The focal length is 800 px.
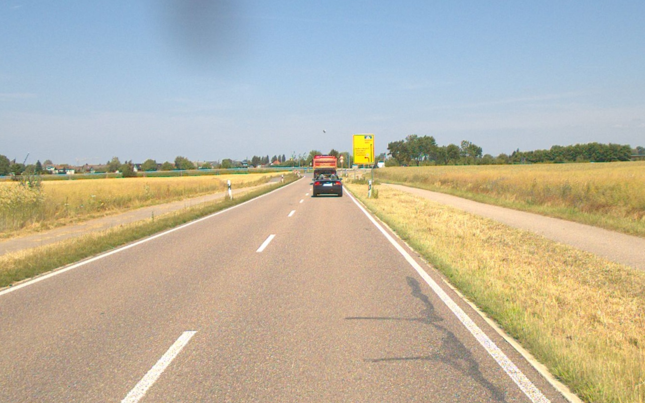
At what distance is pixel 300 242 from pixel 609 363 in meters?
11.6

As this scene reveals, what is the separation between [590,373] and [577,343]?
1083mm

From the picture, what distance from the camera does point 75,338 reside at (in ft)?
24.9

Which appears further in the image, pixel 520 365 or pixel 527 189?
pixel 527 189

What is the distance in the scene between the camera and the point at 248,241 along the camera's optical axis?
1759 cm

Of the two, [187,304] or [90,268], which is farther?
[90,268]

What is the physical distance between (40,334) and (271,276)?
4.55 m

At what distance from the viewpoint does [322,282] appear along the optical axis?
36.7 feet

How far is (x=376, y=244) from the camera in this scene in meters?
17.0

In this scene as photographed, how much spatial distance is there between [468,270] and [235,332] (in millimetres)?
5203

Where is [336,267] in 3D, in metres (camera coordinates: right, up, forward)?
(0.22, -1.00, 12.73)

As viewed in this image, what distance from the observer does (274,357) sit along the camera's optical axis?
677 cm

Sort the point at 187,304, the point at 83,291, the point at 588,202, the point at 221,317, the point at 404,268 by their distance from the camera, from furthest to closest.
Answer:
the point at 588,202, the point at 404,268, the point at 83,291, the point at 187,304, the point at 221,317

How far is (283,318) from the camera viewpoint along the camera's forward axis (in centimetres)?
840

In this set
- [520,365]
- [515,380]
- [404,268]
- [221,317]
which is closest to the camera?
[515,380]

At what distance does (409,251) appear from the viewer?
15444 millimetres

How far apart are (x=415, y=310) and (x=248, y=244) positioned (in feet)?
27.5

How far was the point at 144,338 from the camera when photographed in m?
7.53

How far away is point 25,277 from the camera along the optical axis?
1230cm

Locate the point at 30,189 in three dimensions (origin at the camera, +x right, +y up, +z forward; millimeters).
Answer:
(-11604, 474, 32338)

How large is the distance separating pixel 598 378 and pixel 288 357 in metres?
2.45

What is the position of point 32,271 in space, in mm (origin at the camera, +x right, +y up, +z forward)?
(-4529, -1035, 12748)

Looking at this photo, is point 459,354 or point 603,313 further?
point 603,313
